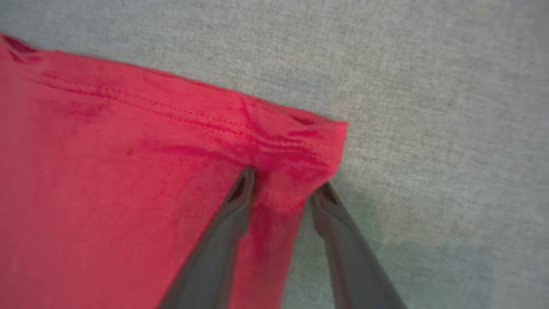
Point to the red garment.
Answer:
[107, 193]

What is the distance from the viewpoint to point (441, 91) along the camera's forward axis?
3.35 inches

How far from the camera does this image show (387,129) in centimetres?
8.9

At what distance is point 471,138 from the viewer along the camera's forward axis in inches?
3.35

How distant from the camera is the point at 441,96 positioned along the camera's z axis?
8.5 centimetres

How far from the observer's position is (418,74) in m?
0.086

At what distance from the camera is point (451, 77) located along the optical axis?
84 millimetres

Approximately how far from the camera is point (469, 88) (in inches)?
3.27

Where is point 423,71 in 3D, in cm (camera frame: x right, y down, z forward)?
(6.2, -3.4, 8.5)

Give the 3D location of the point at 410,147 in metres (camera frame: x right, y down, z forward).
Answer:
(0.059, -0.003, 0.089)

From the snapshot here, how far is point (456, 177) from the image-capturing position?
8.8 cm
